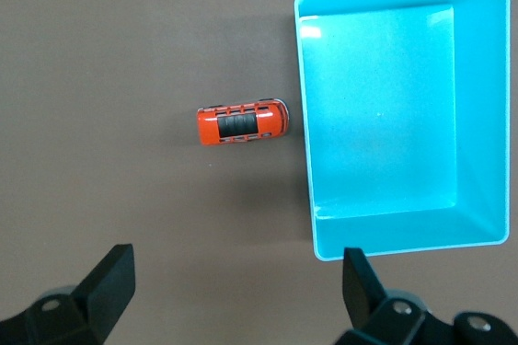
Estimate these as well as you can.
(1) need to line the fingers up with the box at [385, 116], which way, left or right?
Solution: Right.
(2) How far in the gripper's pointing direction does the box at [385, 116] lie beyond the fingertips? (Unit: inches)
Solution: 13.9 inches.
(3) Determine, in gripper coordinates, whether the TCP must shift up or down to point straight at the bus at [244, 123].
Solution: Up.
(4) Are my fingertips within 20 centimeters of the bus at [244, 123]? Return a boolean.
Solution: False
